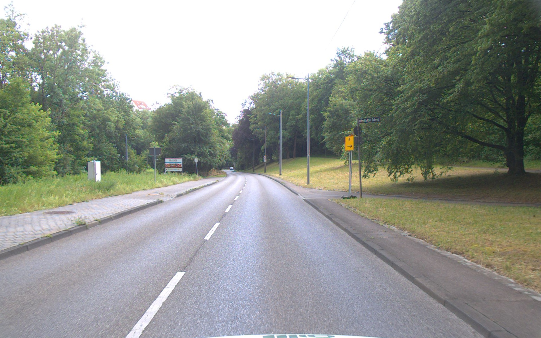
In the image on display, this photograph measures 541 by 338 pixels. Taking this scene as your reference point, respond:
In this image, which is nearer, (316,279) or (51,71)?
(316,279)

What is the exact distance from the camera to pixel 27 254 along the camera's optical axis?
332 inches

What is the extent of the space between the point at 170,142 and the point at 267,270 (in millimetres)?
72827

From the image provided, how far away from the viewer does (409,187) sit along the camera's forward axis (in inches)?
1011

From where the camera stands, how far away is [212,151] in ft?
241

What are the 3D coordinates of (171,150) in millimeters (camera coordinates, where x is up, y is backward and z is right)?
(2539, -76508, -17365)

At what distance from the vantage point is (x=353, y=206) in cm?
1653

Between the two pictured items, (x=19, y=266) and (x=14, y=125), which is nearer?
(x=19, y=266)

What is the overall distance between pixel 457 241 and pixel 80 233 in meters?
8.51

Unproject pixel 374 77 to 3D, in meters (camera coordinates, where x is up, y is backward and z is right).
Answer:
(4.35, -23.38, 5.10)

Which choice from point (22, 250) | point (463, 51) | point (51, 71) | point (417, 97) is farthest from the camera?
point (51, 71)

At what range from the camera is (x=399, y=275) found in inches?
261

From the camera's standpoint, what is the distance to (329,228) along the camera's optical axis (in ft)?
38.1

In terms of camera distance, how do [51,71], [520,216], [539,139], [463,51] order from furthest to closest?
1. [51,71]
2. [539,139]
3. [463,51]
4. [520,216]

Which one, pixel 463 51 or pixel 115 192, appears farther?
pixel 115 192

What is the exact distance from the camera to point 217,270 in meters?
6.95

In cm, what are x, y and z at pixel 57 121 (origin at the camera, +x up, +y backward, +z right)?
(507, -5451, -2599)

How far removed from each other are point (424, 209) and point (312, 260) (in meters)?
6.73

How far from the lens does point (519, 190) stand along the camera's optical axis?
62.1ft

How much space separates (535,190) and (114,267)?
17216mm

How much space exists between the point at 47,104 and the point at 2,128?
16.7 m

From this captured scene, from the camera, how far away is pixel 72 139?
5978 centimetres

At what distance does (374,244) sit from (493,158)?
1916 centimetres
